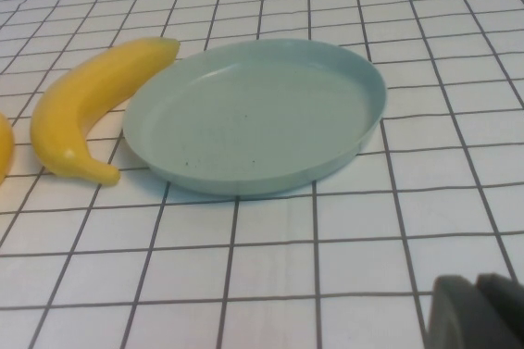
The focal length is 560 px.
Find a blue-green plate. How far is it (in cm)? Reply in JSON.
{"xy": [257, 117], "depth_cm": 40.9}
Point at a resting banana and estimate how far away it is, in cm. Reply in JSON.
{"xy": [99, 84], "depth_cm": 42.5}
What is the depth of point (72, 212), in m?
0.361
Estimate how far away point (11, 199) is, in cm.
37.9
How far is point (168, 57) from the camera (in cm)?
46.9
